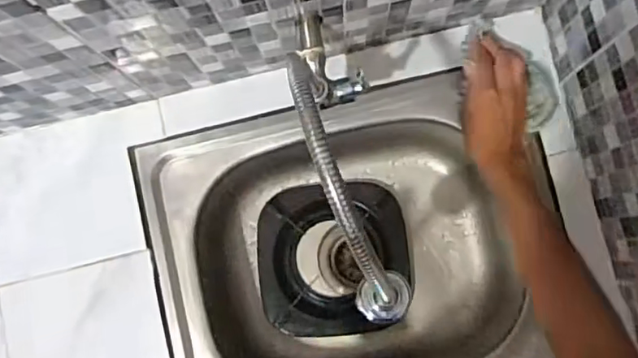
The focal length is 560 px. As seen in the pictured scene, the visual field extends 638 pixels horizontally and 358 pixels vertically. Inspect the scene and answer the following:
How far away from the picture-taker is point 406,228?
0.82 m

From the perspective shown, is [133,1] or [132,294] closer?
[133,1]

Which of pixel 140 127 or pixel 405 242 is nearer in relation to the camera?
pixel 140 127

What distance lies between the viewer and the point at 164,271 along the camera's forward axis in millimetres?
691

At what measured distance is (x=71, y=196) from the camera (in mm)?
710

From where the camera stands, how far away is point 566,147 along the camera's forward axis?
68.7 cm

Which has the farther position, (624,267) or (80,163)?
(80,163)

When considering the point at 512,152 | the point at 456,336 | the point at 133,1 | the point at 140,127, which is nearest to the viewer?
the point at 133,1

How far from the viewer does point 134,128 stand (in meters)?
0.71

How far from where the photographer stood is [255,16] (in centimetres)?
55.2

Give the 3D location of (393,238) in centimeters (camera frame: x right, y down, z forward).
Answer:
(10.8, 8.6, 80.5)

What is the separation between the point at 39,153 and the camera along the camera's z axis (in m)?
0.71

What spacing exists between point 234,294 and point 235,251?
2.39 inches

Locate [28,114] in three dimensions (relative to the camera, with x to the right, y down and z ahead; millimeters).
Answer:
(-352, -79, 678)

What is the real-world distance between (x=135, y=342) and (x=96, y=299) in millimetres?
72

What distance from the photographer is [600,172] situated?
25.17 inches

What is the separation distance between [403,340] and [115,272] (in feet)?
1.32

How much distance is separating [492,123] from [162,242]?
422mm

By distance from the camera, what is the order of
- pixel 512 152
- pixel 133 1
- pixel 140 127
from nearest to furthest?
pixel 133 1 < pixel 512 152 < pixel 140 127

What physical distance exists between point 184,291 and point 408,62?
39.9cm

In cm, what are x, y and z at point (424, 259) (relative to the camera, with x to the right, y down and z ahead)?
(15.3, 11.7, 81.0)

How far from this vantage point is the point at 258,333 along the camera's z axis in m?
0.78

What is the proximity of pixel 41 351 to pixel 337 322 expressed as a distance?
37.8 cm
